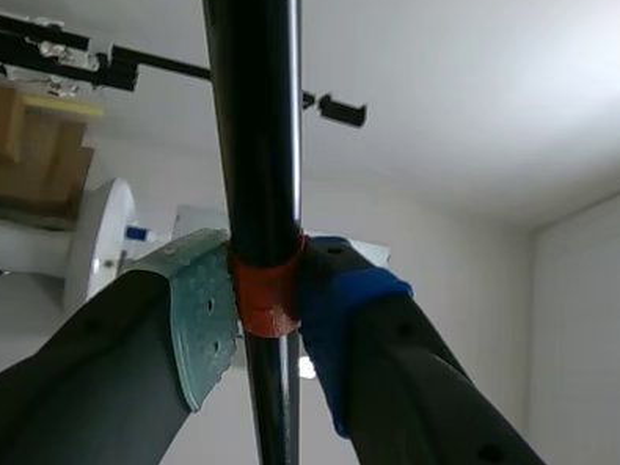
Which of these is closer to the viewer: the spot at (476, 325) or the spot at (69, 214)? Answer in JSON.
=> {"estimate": "spot at (69, 214)"}
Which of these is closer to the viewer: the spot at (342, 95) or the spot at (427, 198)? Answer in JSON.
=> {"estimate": "spot at (342, 95)"}
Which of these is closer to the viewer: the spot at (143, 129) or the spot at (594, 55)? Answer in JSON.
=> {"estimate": "spot at (594, 55)"}
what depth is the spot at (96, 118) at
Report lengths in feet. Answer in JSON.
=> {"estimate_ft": 7.2}
